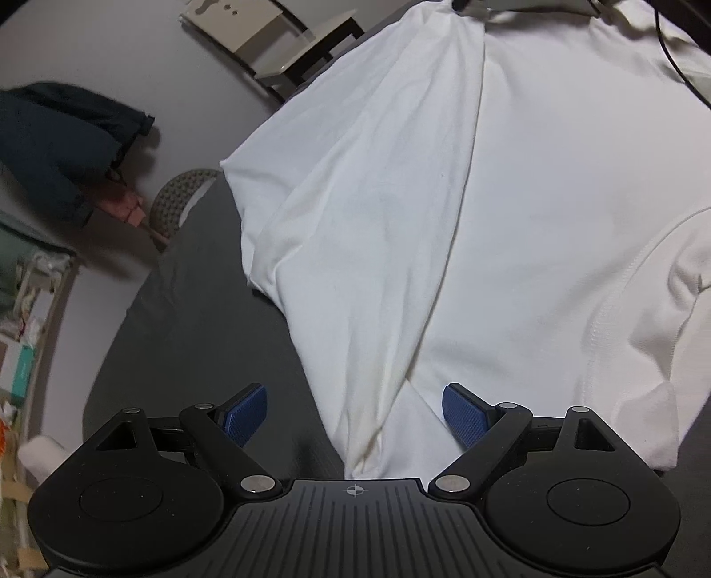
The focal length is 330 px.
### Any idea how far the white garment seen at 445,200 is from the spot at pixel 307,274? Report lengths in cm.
~11 centimeters

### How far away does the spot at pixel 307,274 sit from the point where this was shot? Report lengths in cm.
~23 centimeters

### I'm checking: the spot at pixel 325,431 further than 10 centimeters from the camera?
Yes

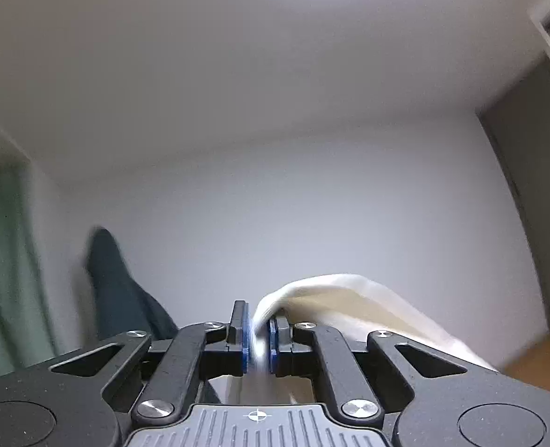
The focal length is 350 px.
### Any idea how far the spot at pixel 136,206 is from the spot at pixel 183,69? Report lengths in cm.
~85 centimeters

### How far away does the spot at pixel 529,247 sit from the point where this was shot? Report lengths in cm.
~205 centimeters

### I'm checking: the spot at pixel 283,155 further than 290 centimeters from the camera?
No

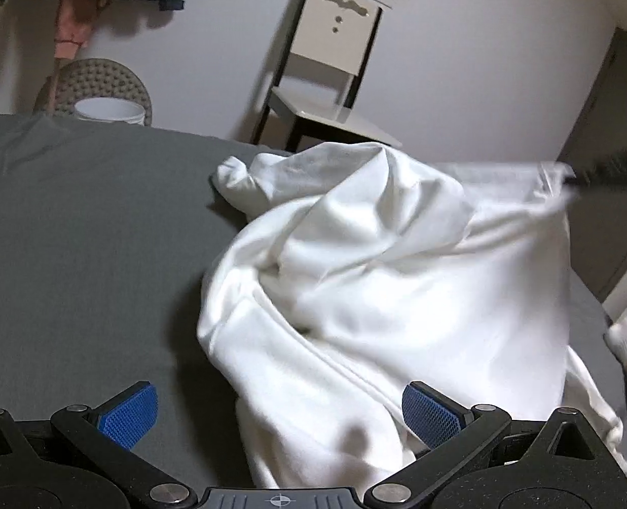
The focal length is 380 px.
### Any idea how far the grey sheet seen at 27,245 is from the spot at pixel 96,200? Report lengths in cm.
~7 centimeters

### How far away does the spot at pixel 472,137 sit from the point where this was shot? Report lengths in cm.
~184 centimeters

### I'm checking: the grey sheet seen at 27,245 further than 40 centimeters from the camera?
No

